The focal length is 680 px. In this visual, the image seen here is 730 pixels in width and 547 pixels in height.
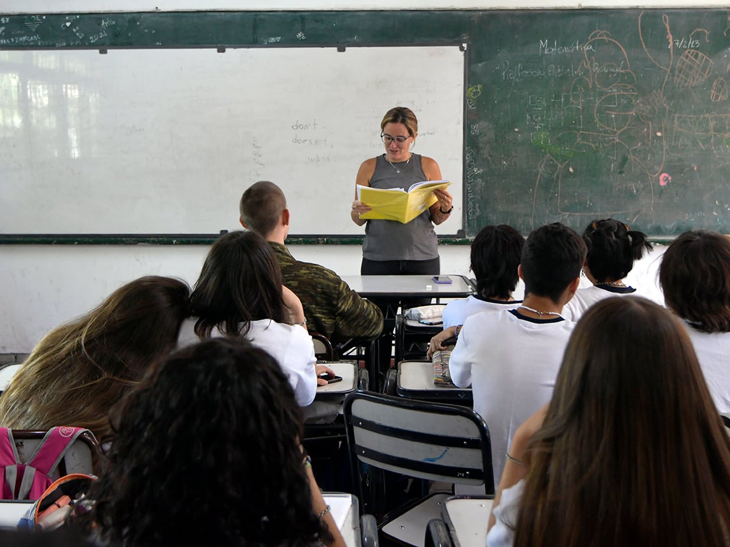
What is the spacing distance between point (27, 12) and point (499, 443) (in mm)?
4701

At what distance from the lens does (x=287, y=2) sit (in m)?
4.74

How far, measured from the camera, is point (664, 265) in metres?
2.01

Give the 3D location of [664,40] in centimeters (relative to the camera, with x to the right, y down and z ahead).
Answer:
(203, -158, 462)

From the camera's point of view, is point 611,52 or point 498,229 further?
point 611,52

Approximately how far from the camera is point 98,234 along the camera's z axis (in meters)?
5.07

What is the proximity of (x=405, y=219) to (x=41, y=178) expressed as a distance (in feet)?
9.70

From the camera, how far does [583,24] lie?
183 inches

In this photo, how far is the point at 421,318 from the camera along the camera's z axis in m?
3.17

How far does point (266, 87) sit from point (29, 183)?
1.91 metres

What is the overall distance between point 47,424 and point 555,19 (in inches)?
167

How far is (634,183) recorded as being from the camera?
4.76 m

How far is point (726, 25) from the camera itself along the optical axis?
4.59 metres

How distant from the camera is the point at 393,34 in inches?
185

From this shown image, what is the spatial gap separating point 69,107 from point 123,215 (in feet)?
2.84

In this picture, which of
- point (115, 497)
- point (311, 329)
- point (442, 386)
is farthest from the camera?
point (311, 329)

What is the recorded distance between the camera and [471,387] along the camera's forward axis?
2.22 meters

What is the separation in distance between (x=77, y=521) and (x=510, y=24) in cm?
447

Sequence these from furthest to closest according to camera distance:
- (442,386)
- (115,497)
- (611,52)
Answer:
(611,52) > (442,386) > (115,497)

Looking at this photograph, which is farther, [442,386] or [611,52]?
[611,52]

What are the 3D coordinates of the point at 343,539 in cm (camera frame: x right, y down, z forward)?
(-4, 48, 124)

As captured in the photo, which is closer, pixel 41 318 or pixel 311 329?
pixel 311 329

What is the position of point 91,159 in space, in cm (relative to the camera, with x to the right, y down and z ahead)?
(-200, -84, 499)
